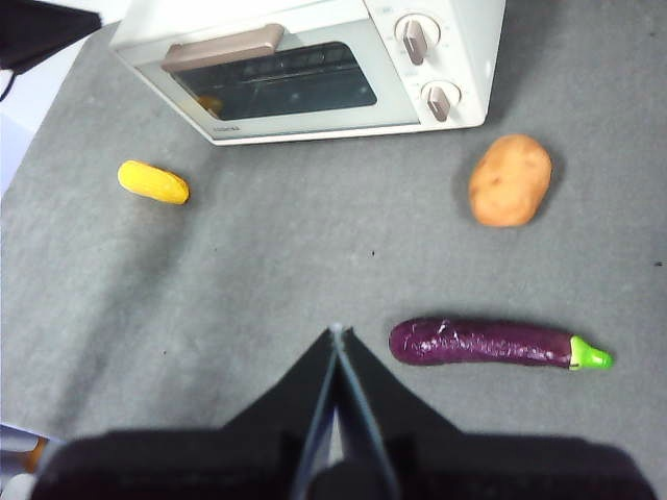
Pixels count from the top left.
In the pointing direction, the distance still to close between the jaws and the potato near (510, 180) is 28.4 centimetres.
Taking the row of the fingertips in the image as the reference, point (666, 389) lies below it.
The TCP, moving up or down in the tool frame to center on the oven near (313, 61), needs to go 7.6 centimetres up.
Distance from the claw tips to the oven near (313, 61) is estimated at 37.2 centimetres.
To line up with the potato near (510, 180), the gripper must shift right.
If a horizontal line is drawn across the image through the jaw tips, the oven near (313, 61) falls above it.
